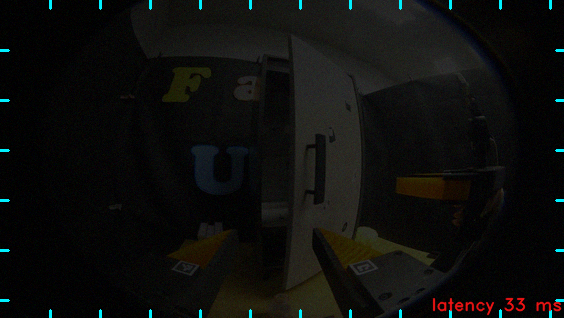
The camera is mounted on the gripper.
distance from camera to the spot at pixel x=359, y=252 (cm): 8.7
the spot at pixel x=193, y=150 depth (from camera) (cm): 77.7
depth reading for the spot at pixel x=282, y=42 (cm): 107.1
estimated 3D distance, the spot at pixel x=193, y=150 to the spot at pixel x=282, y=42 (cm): 130.0
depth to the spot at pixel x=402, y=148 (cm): 103.9
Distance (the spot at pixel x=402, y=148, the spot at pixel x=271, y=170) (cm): 111.1
